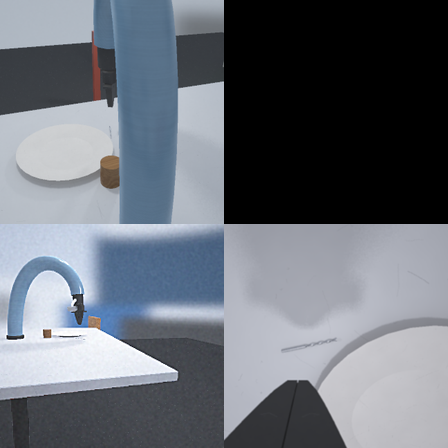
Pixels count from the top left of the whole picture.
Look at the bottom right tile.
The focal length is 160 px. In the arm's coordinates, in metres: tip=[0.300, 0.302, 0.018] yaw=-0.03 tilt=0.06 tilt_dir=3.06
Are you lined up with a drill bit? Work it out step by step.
Drill bit: at (305, 346)
Going straight down, the gripper lands at: (311, 345)
Error right in the image ≈ -0.007 m
Error up in the image ≈ -0.001 m
Image right, in the arm's axes = (cos(yaw), sin(yaw)) = (cos(-0.03), sin(-0.03)) = (1.000, -0.030)
Image up, in the arm's axes = (-sin(yaw), cos(yaw)) = (0.030, 1.000)
Move = error right × image right + error up × image up = -0.007 × (1.000, -0.030) + (-0.001) × (0.030, 1.000) = (-0.007, -0.001) m
Target = tip + move = (0.300, 0.302) + (-0.007, -0.001) = (0.293, 0.301) m
Length of the move = √((-0.007)² + (-0.001)²) = 0.007 m
Lined up (within 0.02 m)? 0.007 < 0.02, so yes
